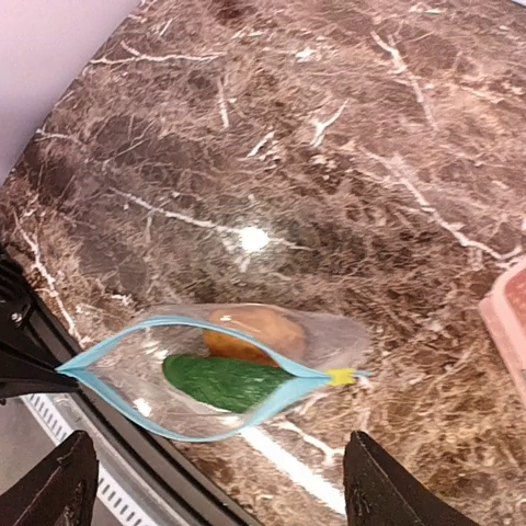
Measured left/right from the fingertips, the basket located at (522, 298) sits 0.23 m right.
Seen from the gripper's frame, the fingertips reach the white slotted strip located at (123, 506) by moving 0.11 m left, 0.31 m down and 0.14 m forward.
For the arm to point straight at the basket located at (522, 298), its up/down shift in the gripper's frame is 0.03 m down.
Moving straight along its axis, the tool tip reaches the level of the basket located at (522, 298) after 0.12 m.
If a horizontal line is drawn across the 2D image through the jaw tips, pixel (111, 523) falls below it.
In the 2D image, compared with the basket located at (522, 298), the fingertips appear lower.
